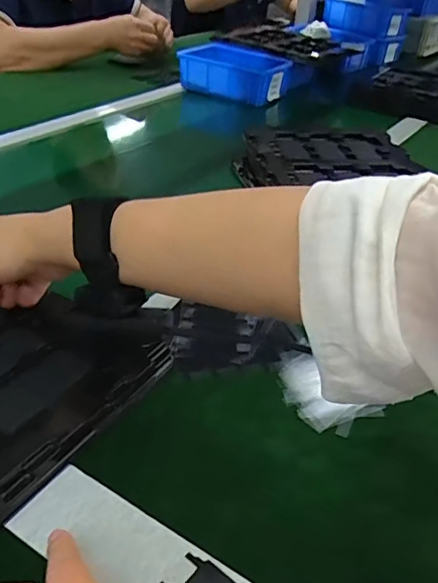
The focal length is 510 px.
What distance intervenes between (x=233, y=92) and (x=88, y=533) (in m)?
0.886

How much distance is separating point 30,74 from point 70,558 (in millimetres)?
1109

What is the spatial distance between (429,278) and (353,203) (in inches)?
2.08

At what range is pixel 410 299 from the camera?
0.765 ft

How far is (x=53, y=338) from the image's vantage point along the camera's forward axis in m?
0.402

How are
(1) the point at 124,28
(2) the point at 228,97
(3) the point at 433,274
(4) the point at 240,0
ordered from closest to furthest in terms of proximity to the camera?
1. (3) the point at 433,274
2. (2) the point at 228,97
3. (1) the point at 124,28
4. (4) the point at 240,0

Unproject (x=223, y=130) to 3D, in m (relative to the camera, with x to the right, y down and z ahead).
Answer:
(0.010, -0.324, 1.070)

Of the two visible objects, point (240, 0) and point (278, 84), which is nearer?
point (278, 84)

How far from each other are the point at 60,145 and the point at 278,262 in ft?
3.908

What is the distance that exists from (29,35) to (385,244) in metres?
1.089

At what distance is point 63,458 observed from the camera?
1.039ft

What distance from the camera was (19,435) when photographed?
1.050ft

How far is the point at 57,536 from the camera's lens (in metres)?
0.257

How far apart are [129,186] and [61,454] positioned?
115.5cm

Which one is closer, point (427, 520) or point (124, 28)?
point (427, 520)

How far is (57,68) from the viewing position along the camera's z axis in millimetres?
1143

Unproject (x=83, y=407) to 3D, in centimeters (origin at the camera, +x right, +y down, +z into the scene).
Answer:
(-9.1, 7.8, 34.3)

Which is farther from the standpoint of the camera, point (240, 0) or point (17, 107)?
point (240, 0)

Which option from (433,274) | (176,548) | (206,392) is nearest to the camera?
(433,274)

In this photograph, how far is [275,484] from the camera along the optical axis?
31.7cm

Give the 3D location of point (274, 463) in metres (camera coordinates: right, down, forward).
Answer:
(0.036, 0.113, 0.327)

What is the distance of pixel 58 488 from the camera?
0.307 metres

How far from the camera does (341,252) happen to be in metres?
0.247
